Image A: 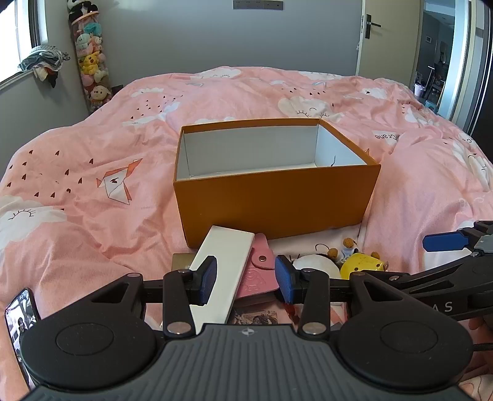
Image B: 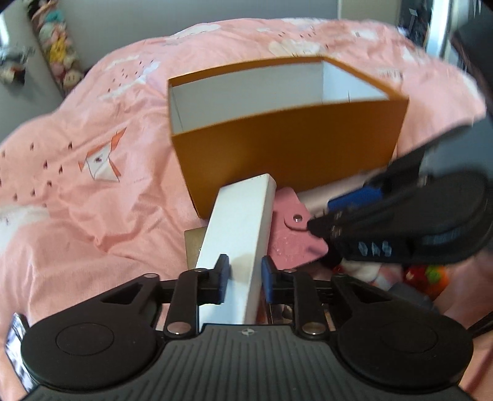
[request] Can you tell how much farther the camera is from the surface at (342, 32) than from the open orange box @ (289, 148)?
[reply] 52.5 cm
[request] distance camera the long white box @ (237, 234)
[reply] 18.1 cm
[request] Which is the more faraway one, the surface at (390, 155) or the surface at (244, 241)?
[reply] The surface at (390, 155)
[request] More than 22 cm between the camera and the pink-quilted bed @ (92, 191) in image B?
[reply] Yes
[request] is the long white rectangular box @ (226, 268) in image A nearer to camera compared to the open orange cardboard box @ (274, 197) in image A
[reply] Yes
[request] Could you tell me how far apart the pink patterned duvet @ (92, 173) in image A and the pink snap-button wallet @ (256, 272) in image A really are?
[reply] 41.4 cm
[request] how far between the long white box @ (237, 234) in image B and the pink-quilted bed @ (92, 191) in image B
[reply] 27.1 cm
